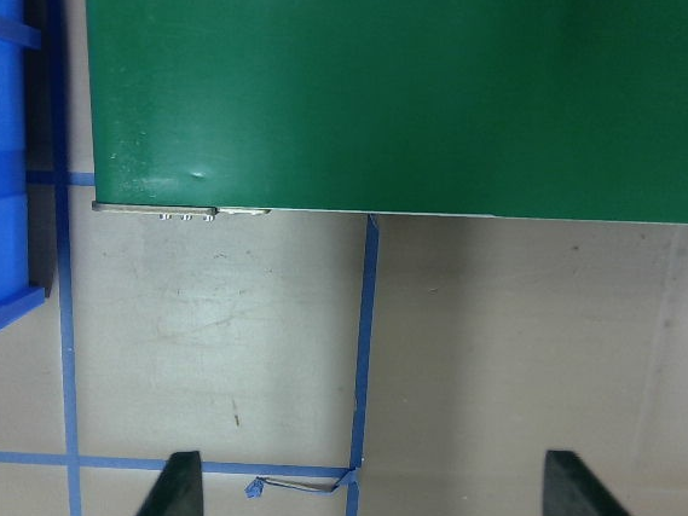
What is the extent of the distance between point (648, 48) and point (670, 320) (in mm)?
227

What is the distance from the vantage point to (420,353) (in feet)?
1.509

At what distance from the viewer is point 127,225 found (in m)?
0.431

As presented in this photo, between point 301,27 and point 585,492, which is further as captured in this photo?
point 301,27

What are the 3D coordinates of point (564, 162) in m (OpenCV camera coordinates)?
(0.139, -0.061, 0.358)

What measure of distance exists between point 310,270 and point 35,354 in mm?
234

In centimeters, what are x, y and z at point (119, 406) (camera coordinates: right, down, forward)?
(-18.7, 12.4, 46.2)

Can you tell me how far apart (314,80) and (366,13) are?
4.9cm

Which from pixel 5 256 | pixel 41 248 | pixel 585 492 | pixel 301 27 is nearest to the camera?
pixel 585 492

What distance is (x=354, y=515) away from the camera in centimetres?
48.8

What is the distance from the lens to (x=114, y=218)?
430mm

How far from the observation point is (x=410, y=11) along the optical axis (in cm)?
33.8

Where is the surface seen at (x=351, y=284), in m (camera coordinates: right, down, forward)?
(0.006, 0.021, 0.446)

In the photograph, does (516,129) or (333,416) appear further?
(333,416)

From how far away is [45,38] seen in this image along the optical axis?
1.312 feet

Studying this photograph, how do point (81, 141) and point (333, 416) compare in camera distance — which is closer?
point (81, 141)

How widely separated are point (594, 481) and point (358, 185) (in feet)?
0.832

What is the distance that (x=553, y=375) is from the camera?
46.7 cm

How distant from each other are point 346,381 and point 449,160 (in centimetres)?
20.6

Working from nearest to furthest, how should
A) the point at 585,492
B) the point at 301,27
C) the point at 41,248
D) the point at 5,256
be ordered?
the point at 585,492 → the point at 301,27 → the point at 5,256 → the point at 41,248

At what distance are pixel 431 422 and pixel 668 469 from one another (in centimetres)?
21.4

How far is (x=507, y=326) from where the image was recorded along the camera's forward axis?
457 millimetres

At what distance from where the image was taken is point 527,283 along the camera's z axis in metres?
0.450
